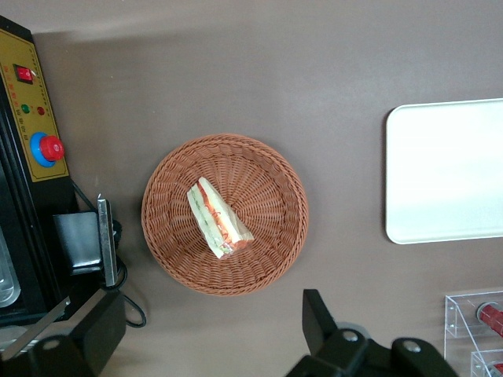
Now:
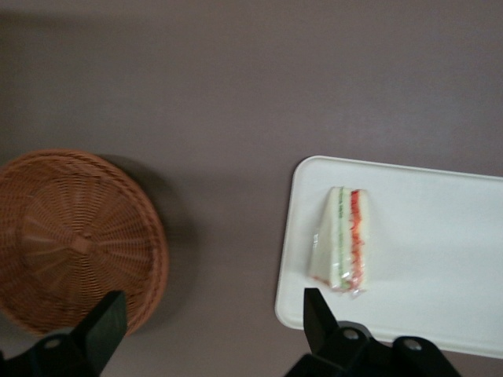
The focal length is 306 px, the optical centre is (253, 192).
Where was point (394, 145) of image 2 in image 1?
[457, 86]
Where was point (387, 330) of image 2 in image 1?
[472, 230]
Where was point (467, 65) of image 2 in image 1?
out of view
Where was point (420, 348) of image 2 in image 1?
on the gripper
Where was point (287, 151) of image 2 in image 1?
[377, 107]
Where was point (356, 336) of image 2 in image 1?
on the gripper
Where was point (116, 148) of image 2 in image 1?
[242, 129]
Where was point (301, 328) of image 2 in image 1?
[408, 243]
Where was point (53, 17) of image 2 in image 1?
[177, 34]
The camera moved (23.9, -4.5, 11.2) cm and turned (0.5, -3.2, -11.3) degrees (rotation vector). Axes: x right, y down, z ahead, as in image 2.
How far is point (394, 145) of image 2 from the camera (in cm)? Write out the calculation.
Match in image 1: (457, 86)
Lens distortion: small
Without the rotation = (457, 86) rotated by (-0.5, 3.2, 11.3) degrees = (500, 130)
Disparity in x = 500 − 394 = 106 px
Pixels from centre = 500 − 253 = 247 px
Depth = (focal length × move right − pixels from centre × move ahead) ÷ disparity = (306 × 23.9 − 247 × 11.2) ÷ 106 = (7313.4 − 2766.4) ÷ 106 = 4547 ÷ 106 = 42.9 cm
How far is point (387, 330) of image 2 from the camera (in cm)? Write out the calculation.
Match in image 1: (472, 230)
Lens distortion: small
Without the rotation = (472, 230) rotated by (-0.5, 3.2, 11.3) degrees = (487, 280)
Disparity in x = 487 − 387 = 100 px
Pixels from centre = 487 − 253 = 234 px
Depth = (focal length × move right − pixels from centre × move ahead) ÷ disparity = (306 × 23.9 − 234 × 11.2) ÷ 100 = (7313.4 − 2620.8) ÷ 100 = 4692.6 ÷ 100 = 46.9 cm
